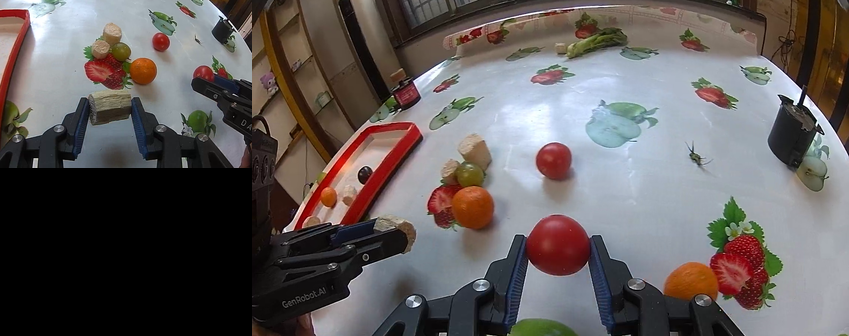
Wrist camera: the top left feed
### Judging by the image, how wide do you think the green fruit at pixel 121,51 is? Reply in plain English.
The real width of the green fruit at pixel 121,51 is roughly 2.7 cm.

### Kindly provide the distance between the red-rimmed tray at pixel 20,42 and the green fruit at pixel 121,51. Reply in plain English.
The red-rimmed tray at pixel 20,42 and the green fruit at pixel 121,51 sit about 14.6 cm from each other.

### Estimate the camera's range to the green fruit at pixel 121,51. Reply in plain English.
The distance from the camera to the green fruit at pixel 121,51 comes out to 19.4 cm.

